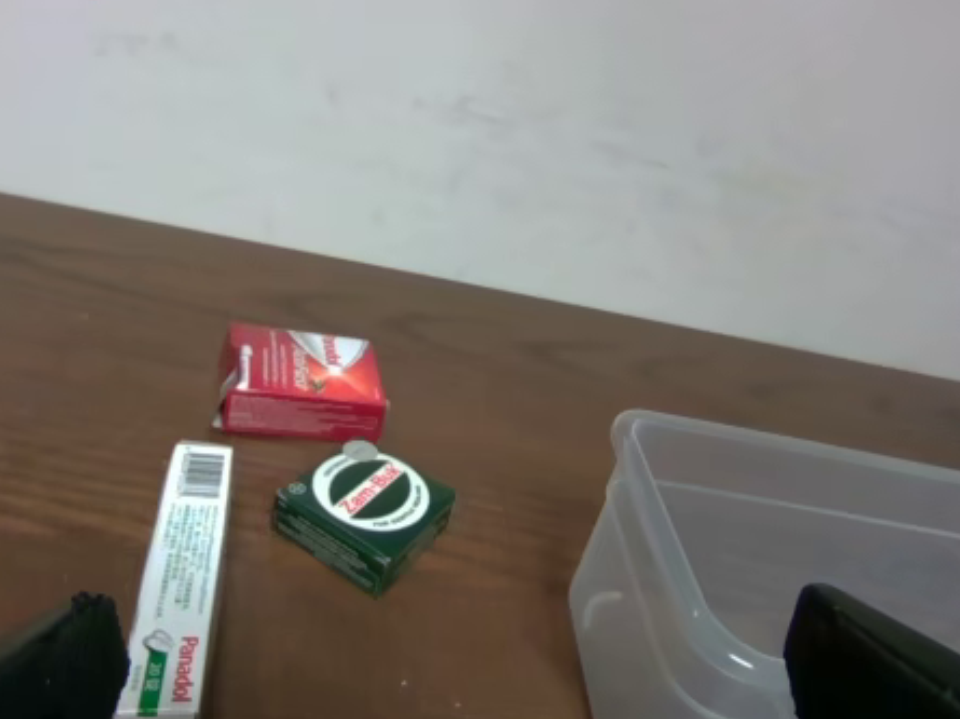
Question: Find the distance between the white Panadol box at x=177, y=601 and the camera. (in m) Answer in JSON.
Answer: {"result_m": 0.226}

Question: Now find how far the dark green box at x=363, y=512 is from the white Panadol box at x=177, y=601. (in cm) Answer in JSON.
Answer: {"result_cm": 10.6}

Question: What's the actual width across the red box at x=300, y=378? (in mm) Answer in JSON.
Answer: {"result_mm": 86}

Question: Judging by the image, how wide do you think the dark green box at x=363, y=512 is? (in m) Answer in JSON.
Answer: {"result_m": 0.064}

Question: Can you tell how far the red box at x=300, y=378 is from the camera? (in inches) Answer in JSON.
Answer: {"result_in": 15.2}

